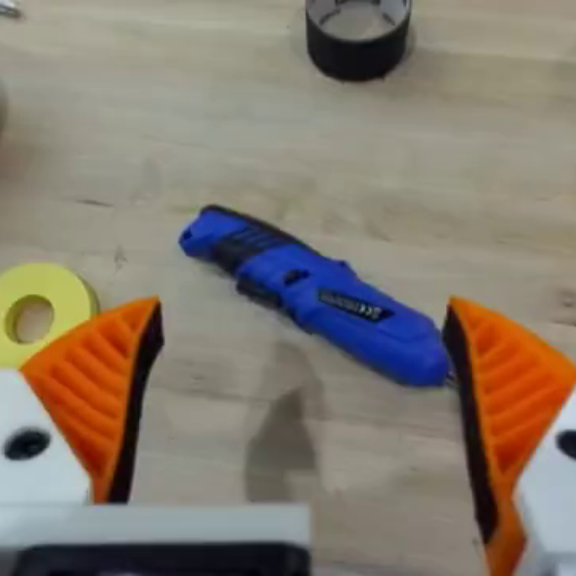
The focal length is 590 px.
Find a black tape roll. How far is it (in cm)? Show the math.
Position in the image: (356, 26)
Edge pixels: (308, 40), (407, 40)
Size in pixels = 407 - 308 = 99 px
Real size ≈ 7.9 cm
Distance = focal length × real size / size in pixels = 590 × 7.9 / 99 = 47.1 cm
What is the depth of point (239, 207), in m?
0.455
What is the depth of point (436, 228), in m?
0.439
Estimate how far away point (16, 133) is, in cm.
49.4
